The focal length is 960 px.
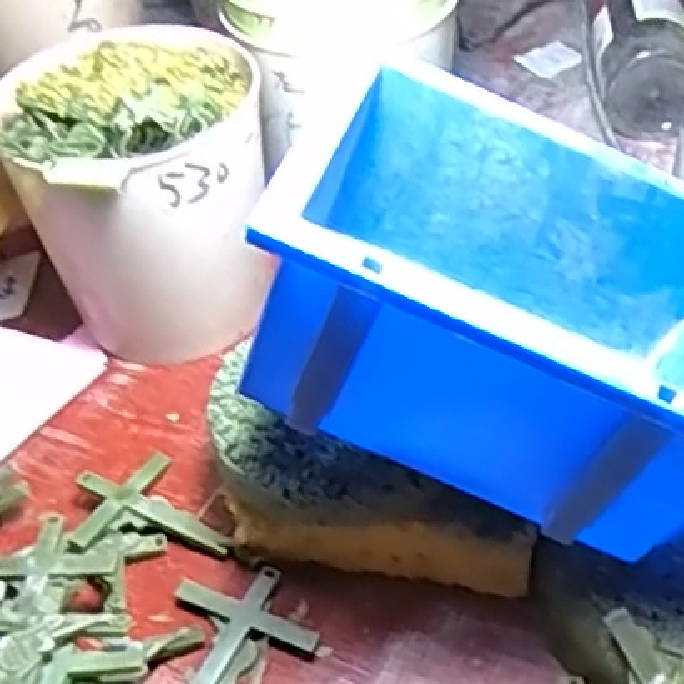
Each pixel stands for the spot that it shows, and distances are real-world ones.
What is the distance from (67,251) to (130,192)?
0.072 metres

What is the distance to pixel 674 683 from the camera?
29.2 cm

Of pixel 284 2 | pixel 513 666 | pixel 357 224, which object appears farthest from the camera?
pixel 284 2

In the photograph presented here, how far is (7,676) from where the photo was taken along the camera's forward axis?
0.313 meters

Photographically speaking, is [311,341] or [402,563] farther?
[402,563]

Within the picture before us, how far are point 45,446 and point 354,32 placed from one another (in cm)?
22.9

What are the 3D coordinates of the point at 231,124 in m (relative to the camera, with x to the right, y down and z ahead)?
(-0.047, -0.092, 0.404)

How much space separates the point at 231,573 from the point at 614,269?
18.9cm

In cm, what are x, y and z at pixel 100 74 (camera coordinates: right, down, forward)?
(-10.0, -11.1, 40.0)

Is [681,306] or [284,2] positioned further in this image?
[284,2]

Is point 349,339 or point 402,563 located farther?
point 402,563

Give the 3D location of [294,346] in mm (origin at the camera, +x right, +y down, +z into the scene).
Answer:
(-14, 1, 279)

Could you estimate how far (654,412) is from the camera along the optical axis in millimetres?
258

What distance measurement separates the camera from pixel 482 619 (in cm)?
35.1

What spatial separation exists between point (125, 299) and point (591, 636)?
0.254m

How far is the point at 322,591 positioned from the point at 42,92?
0.751 feet

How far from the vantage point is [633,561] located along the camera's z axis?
31.6 centimetres

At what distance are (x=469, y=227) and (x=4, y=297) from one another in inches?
10.48

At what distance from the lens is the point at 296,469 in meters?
0.336

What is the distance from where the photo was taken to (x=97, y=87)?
39.7 cm

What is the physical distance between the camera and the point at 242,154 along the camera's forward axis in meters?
0.403

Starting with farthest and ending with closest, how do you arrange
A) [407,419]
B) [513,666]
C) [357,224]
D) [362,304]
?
[357,224]
[513,666]
[407,419]
[362,304]

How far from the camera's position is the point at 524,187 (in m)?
0.347
